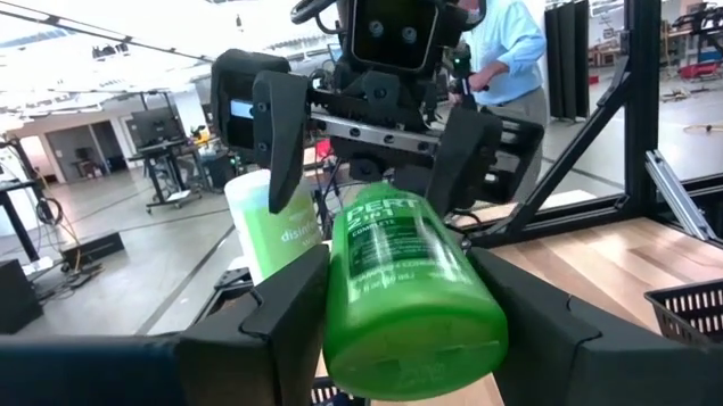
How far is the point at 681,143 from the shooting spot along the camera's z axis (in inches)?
139.83

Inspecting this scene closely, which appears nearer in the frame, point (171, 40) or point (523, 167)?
point (523, 167)

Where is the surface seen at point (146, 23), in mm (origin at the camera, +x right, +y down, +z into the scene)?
(-2611, -2184, 4470)

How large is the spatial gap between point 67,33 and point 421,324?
5983mm

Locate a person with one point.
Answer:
(506, 49)

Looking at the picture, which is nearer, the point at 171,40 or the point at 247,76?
the point at 247,76

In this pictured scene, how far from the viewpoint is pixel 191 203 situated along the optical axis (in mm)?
5441

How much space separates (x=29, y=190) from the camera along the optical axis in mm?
4089

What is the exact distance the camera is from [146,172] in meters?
5.45

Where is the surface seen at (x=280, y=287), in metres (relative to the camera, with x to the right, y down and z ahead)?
(-0.017, 0.018, 0.078)

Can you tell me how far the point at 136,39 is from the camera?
178.86 inches

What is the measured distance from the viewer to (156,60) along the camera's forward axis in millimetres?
4759

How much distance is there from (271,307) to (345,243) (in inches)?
1.30

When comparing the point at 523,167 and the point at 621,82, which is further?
the point at 621,82

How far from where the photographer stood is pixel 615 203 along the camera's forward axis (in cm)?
62.6

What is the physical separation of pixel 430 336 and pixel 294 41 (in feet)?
17.62

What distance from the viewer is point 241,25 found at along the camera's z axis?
15.547ft

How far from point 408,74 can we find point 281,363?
184mm
